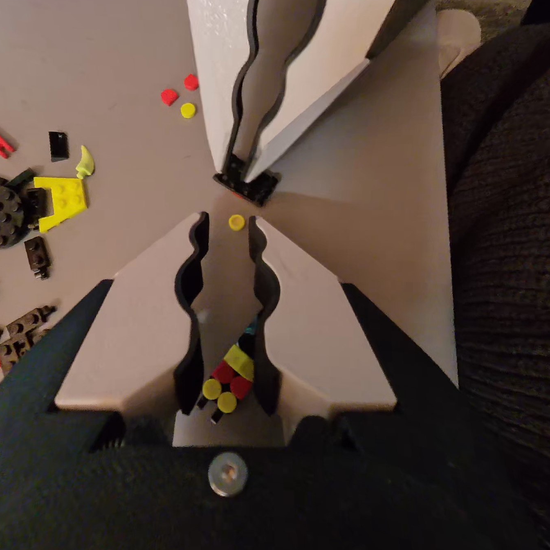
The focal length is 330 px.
Q1. For this photo, is the surface at (245, 342) or the surface at (406, 5) closer to the camera?
A1. The surface at (406, 5) is nearer the lens.

Q2. Where along the depth axis is the surface at (544, 112), counting from the camera, in centimeters?
A2. 15.1 cm, roughly.

Q3. Guess how far the surface at (508, 262) is from the lens. Give it in centimeters.
A3. Maybe 13.4 cm.

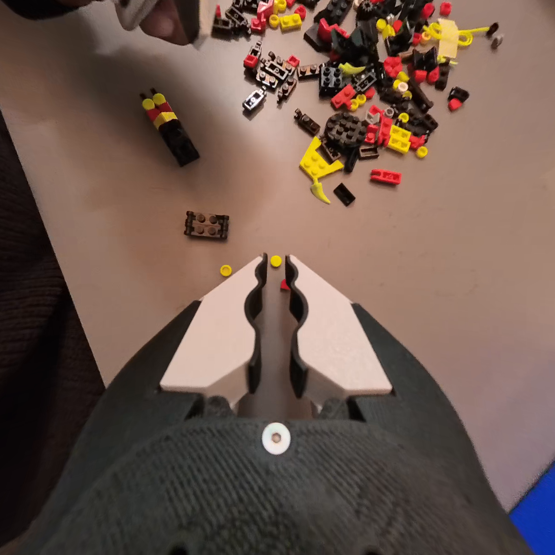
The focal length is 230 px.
Q4. For this photo, is the surface at (360, 39) or the surface at (193, 37) closer to the camera?
A4. The surface at (193, 37) is nearer the lens.

Q5. Where along the depth axis is the surface at (437, 85), counting from the camera, in centimeters?
A5. 18.9 cm, roughly.

Q6. Guess how far the surface at (398, 226) is from the lens. Give it in centimeters.
A6. Maybe 17.9 cm.

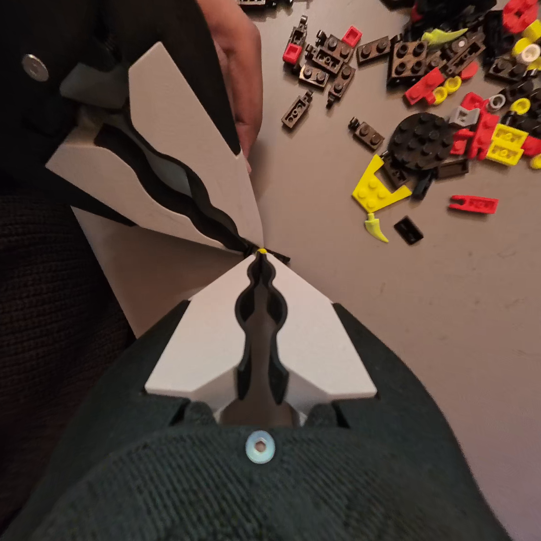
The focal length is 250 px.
Q7. For this photo, is the surface at (481, 51) or the surface at (362, 326) closer to the camera?
A7. The surface at (362, 326) is nearer the lens.

Q8. Where along the depth axis is the surface at (68, 166), counting from the camera, in centimeters?
A8. 9.3 cm, roughly.

Q9. Guess how far the surface at (208, 134) is from the lens. Give it in centimeters.
A9. Maybe 9.4 cm.

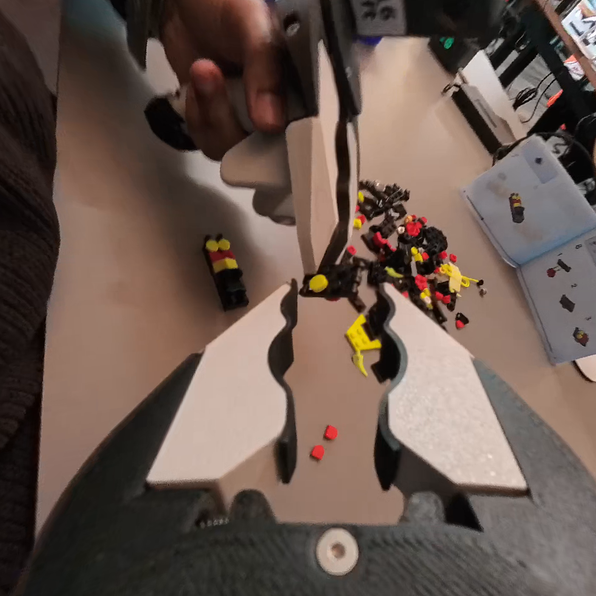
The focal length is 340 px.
Q10. Where along the depth axis is the surface at (94, 436), counting from the camera, in centimeters?
A10. 17.7 cm, roughly.

Q11. Guess how far the surface at (15, 275) is from the lens. Give it in centimeters.
A11. Maybe 15.8 cm.

